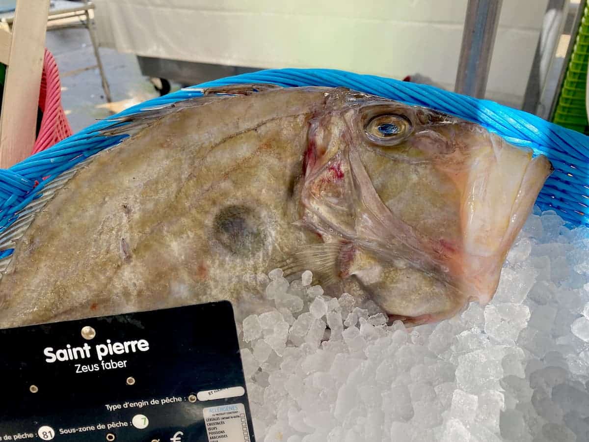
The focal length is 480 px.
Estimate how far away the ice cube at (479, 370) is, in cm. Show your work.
Edges: (455, 370), (503, 370)
Actual size ~ 2.5 cm
Apparent size = 503 - 455 = 48 px
Distance from the camera = focal length * actual size / apparent size = 480 * 2.5 / 48 = 25.0 cm
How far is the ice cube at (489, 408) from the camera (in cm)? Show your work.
Edges: (494, 389), (491, 432)
Actual size ~ 2.1 cm
Apparent size = sqrt((494 - 491)**2 + (432 - 389)**2) = 43 px
Distance from the camera = focal length * actual size / apparent size = 480 * 2.1 / 43 = 23.4 cm
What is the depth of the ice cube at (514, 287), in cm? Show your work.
Edges: (490, 303), (533, 268)
Actual size ~ 3.4 cm
Apparent size = sqrt((533 - 490)**2 + (303 - 268)**2) = 55 px
Distance from the camera = focal length * actual size / apparent size = 480 * 3.4 / 55 = 29.7 cm
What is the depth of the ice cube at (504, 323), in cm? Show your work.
Edges: (484, 317), (530, 317)
Actual size ~ 2.6 cm
Apparent size = 530 - 484 = 46 px
Distance from the camera = focal length * actual size / apparent size = 480 * 2.6 / 46 = 27.1 cm
